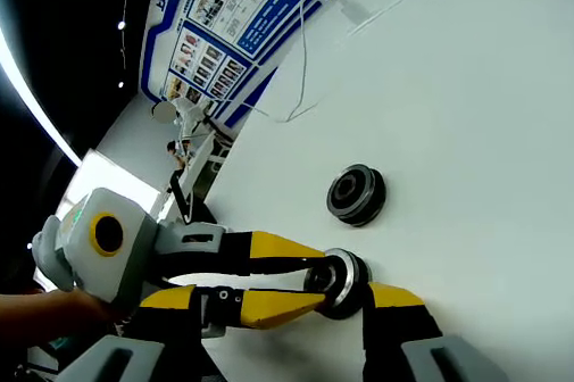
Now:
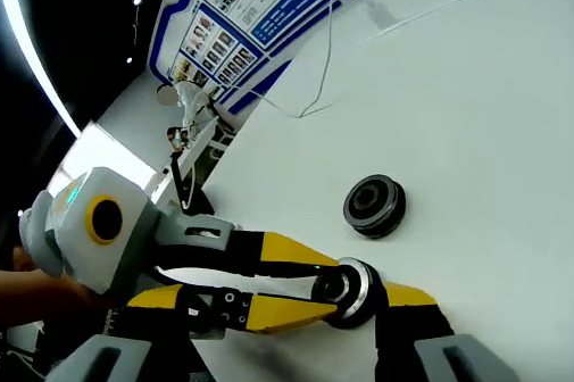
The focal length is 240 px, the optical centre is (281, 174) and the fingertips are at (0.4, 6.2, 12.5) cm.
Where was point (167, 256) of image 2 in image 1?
[168, 264]
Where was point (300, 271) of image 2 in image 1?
[289, 265]
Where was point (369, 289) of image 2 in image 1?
[354, 276]
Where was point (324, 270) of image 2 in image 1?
[312, 262]
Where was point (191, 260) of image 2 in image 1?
[190, 267]
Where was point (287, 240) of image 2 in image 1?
[273, 237]
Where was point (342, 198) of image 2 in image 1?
[326, 192]
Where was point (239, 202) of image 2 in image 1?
[237, 211]
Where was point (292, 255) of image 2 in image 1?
[279, 250]
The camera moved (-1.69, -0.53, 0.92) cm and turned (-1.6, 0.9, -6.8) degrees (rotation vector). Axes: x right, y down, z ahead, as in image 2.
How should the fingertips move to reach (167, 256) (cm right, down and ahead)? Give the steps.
Match in image 1: (168, 264)
Lens distortion: too large to triangulate
Depth ≈ 14.6 cm
Right of the camera ≈ -7.9 cm
Down from the camera ≈ 5.7 cm
From the fingertips = (right, down, depth) − fingertips = (-7.9, 5.7, 14.6) − (0.4, 6.2, 12.5) = (-8.3, -0.5, 2.1) cm
Would closing now pinch that exact spot? no
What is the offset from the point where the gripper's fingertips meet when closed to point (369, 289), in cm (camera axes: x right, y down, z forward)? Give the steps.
Match in image 1: (354, 276)
Lens distortion: too large to triangulate
Depth ≈ 11.2 cm
Right of the camera ≈ 4.7 cm
Down from the camera ≈ 6.1 cm
From the fingertips = (right, down, depth) − fingertips = (4.7, 6.1, 11.2) − (0.4, 6.2, 12.5) = (4.3, -0.1, -1.3) cm
Would closing now pinch that exact spot? maybe
